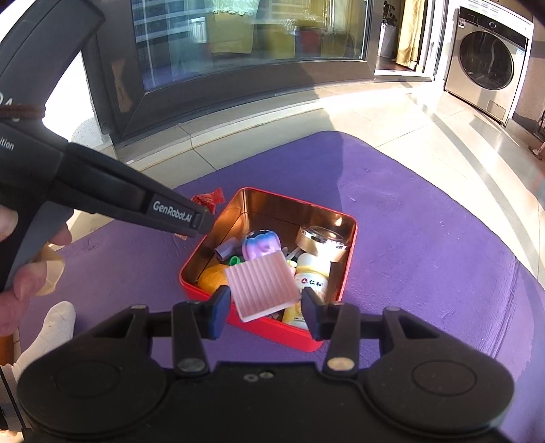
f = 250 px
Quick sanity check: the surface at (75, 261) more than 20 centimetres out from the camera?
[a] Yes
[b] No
[a]
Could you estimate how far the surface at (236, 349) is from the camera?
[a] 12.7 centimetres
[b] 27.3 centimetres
[b]
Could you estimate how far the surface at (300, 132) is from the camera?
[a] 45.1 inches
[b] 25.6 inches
[b]
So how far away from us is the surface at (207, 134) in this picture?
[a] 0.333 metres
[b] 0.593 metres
[b]
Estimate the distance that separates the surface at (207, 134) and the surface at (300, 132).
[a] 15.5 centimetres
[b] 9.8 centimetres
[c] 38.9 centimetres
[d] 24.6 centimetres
[d]
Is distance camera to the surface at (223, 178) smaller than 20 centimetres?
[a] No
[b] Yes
[a]
